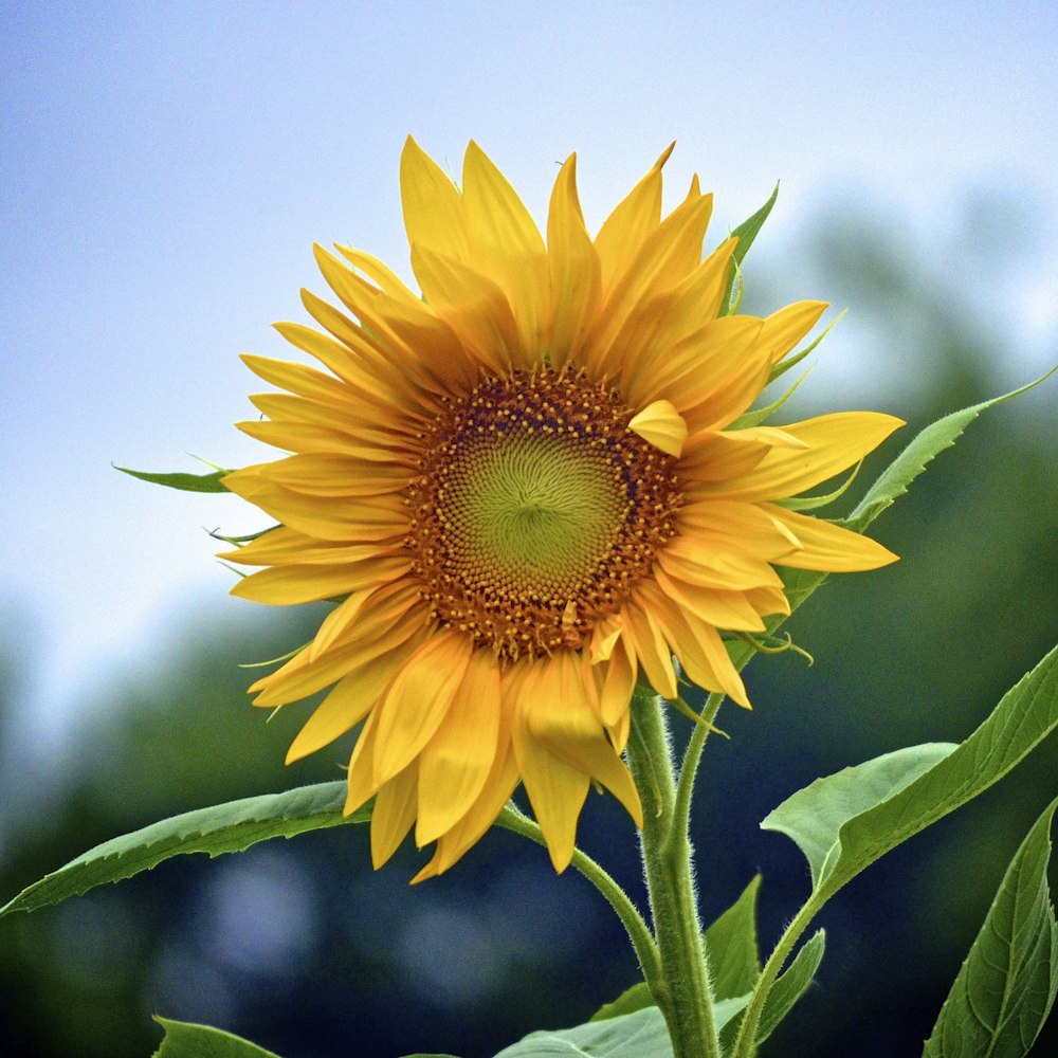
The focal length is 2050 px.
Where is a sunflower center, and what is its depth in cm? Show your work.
Location: (536, 511)
Edges: (484, 644), (587, 382)
Size in pixels = √((587 - 484)² + (644 - 382)²) = 282 px
Real size ≈ 7.4 cm
Depth = focal length · real size / size in pixels = 2050 · 7.4 / 282 = 53.8 cm
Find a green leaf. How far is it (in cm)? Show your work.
Location: (847, 800)
Edges: (788, 836), (949, 743)
Size in pixels = √((949 - 788)² + (836 - 743)²) = 186 px
Real size ≈ 5.6 cm
Depth = focal length · real size / size in pixels = 2050 · 5.6 / 186 = 61.7 cm
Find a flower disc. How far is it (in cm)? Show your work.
Location: (526, 499)
Edges: (383, 859), (663, 156)
Size in pixels = √((663 - 383)² + (859 - 156)²) = 757 px
Real size ≈ 19.0 cm
Depth = focal length · real size / size in pixels = 2050 · 19.0 / 757 = 51.5 cm
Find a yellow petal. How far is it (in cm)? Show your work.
Location: (506, 245)
Edges: (470, 142), (542, 351)
Size in pixels = √((542 - 470)² + (351 - 142)²) = 221 px
Real size ≈ 5.5 cm
Depth = focal length · real size / size in pixels = 2050 · 5.5 / 221 = 51.0 cm
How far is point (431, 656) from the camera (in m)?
0.526
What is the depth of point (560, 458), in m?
0.542
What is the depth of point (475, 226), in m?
0.504
